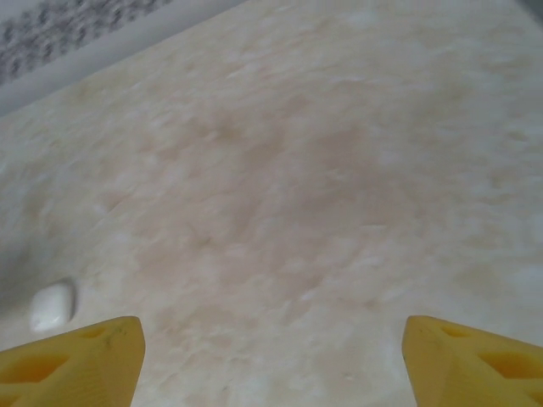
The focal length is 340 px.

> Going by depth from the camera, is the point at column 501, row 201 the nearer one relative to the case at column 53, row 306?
Yes.
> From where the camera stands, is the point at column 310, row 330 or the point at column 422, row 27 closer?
The point at column 310, row 330.
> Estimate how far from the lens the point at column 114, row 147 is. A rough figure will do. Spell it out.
Forty-four centimetres.
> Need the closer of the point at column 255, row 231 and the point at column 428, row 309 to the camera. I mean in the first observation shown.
The point at column 428, row 309.
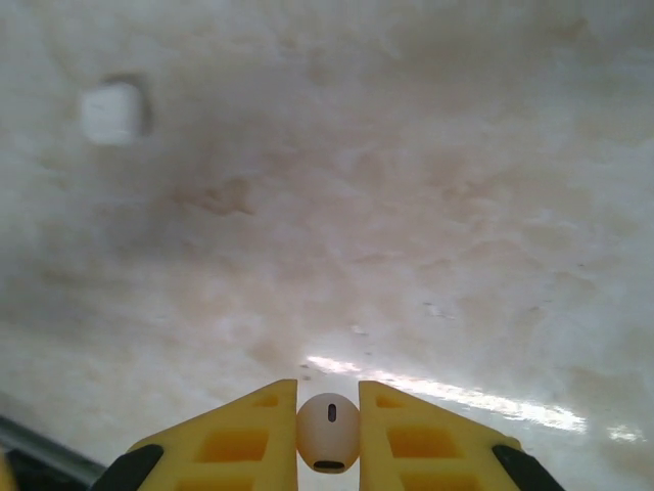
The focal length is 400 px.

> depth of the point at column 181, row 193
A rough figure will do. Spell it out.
Thirty-one centimetres.
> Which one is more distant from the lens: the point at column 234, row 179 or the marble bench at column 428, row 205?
The point at column 234, row 179.
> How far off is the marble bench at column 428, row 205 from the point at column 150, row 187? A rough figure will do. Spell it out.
Twenty-two centimetres.
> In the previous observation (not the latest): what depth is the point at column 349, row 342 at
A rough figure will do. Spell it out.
Twenty-seven centimetres.
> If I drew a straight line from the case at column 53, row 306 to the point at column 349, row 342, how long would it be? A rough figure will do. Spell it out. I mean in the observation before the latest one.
Thirty centimetres.
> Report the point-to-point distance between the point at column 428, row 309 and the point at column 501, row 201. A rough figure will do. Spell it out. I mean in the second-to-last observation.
Eleven centimetres.
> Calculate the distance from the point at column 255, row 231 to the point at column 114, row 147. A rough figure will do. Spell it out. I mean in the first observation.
Twenty-four centimetres.
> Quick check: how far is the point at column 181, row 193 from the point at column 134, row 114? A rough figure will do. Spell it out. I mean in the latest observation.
Seven centimetres.
